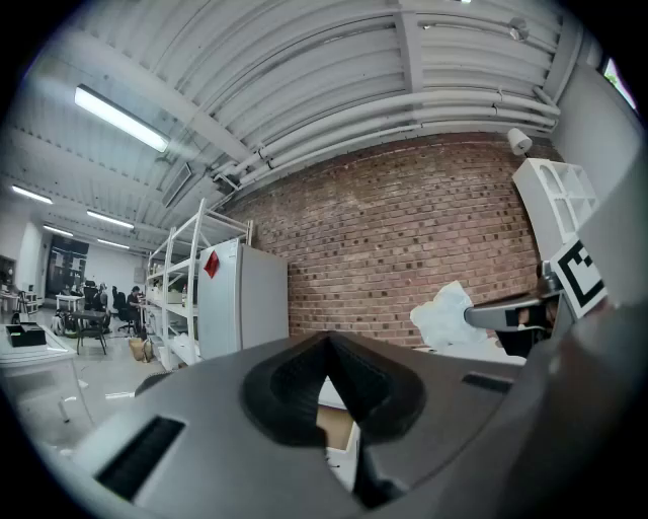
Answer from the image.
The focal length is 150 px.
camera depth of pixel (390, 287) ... 1034 mm
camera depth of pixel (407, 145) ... 1150 mm
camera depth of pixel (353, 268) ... 1165 mm
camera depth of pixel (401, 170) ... 1139 mm
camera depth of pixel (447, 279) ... 888 mm
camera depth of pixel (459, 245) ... 884 mm
